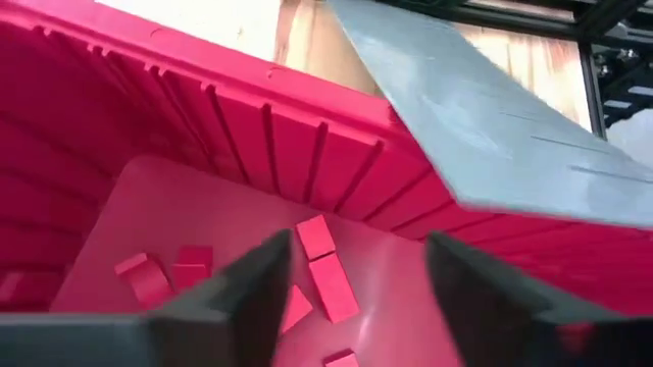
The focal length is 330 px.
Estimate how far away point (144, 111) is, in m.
0.240
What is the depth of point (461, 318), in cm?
8.3
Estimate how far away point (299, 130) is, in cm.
18.8
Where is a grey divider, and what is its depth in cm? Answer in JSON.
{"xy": [517, 161], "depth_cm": 16.1}
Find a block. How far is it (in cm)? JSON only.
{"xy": [328, 271], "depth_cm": 32.1}
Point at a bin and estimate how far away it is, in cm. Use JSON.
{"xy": [178, 144], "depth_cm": 28.5}
